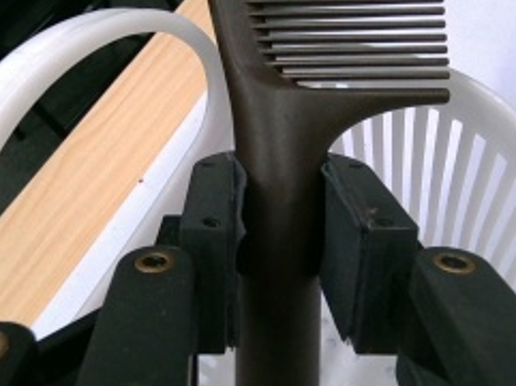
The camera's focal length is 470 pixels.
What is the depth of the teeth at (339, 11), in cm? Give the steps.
Physical size ≈ 4.2 cm
Edge pixels: (249, 11), (442, 11)
Size in the image = 442 - 249 = 193 px
Depth = focal length × physical size / size in the image = 470 × 4.2 / 193 = 10.2 cm
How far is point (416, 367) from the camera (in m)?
0.074
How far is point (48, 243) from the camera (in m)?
0.269
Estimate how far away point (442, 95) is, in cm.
9.8
